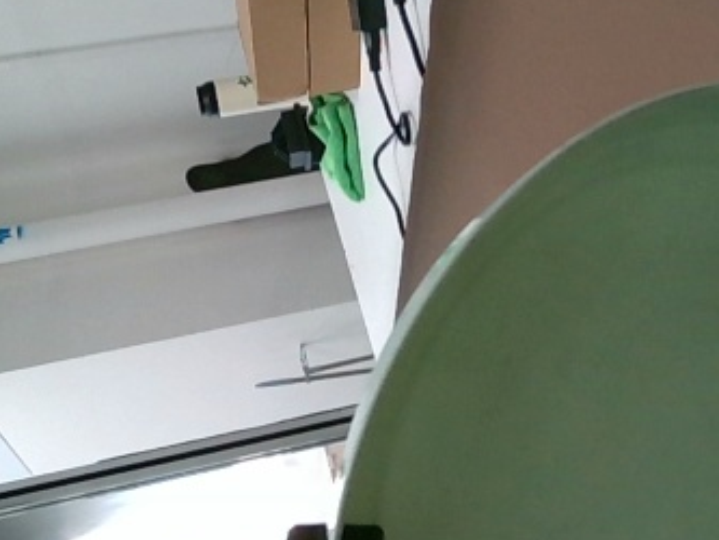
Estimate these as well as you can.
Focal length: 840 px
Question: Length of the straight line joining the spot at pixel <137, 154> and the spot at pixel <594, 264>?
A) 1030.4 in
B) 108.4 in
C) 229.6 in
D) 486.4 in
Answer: B) 108.4 in

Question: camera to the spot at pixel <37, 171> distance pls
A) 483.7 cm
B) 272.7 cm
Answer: B) 272.7 cm

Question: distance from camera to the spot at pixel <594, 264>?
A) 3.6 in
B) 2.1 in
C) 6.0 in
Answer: C) 6.0 in

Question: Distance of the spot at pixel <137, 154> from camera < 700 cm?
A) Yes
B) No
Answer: A) Yes

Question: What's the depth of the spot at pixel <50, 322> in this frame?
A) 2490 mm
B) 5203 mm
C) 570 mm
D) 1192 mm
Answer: A) 2490 mm

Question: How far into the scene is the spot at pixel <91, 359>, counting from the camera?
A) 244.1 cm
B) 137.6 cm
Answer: A) 244.1 cm

